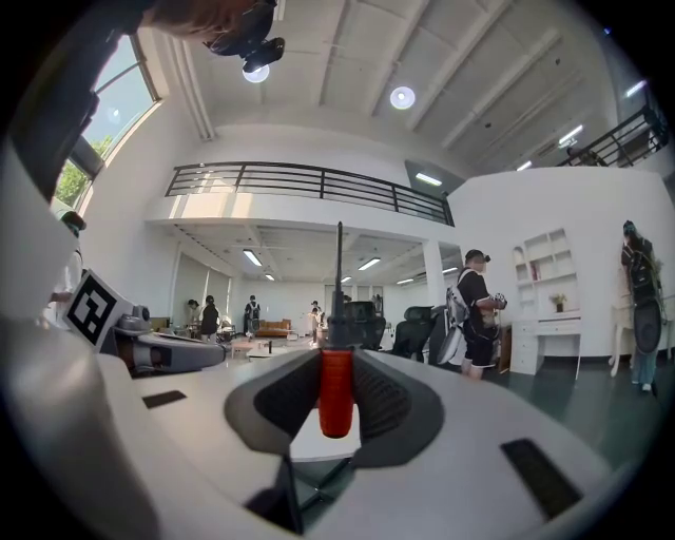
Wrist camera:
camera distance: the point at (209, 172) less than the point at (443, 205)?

Yes

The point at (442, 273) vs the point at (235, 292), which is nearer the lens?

The point at (442, 273)

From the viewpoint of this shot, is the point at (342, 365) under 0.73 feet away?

Yes

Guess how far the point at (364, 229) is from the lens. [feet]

Roughly 8.6 feet

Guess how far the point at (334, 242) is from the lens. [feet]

Roughly 11.7 feet

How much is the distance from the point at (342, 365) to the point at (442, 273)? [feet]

Roughly 11.0 feet

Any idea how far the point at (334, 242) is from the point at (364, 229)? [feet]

Roughly 3.6 feet

